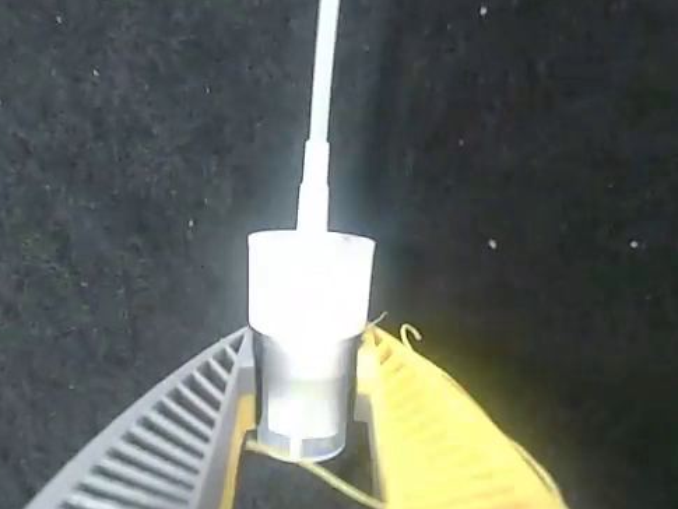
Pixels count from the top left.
Input: I need to know: is the surface at column 115, row 224 over 2.5 in from the camera?
Output: yes
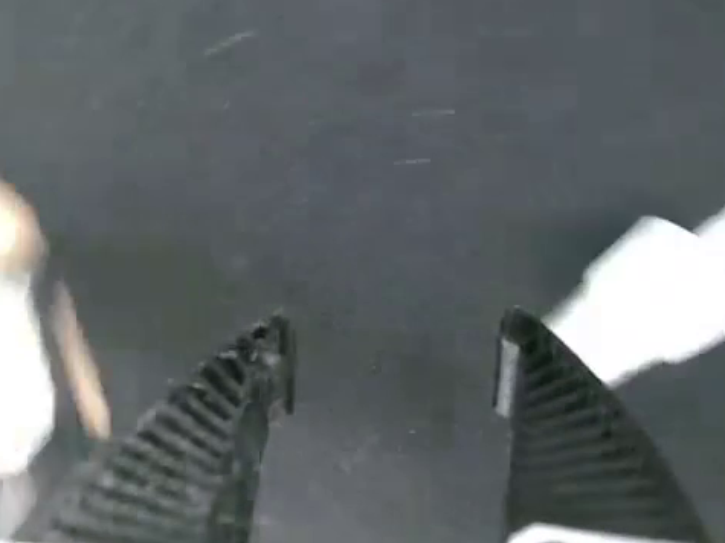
Input: I need to know: is the surface at column 237, row 51 over 10 in from the camera?
Output: no
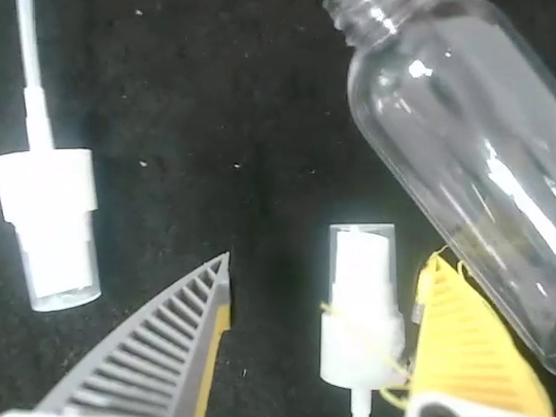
Input: I need to know: is the surface at column 243, row 255 over 3 in from the camera?
Output: yes
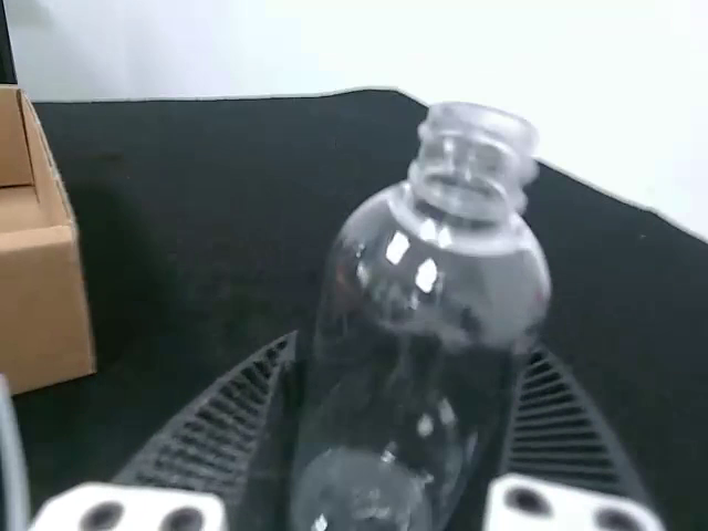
Input: I need to know: is the surface at column 652, row 105 over 20 in from the camera?
Output: no
